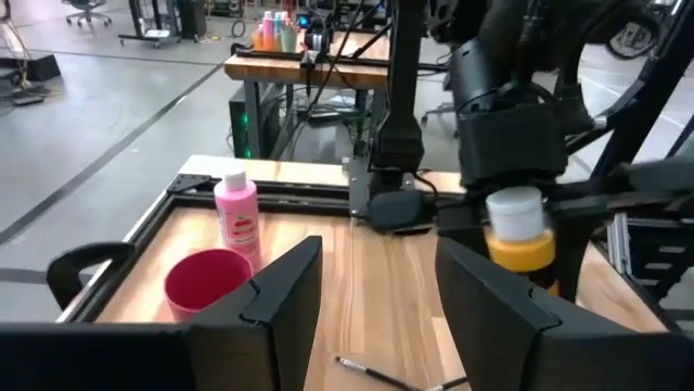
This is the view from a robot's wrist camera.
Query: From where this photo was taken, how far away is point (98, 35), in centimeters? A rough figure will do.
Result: 483
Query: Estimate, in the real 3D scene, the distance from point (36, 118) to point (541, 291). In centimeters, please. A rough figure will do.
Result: 377
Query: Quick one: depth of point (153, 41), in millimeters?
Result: 5031
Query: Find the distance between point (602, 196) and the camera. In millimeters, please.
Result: 209
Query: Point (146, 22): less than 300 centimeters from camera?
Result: no
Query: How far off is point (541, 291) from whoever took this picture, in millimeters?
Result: 70
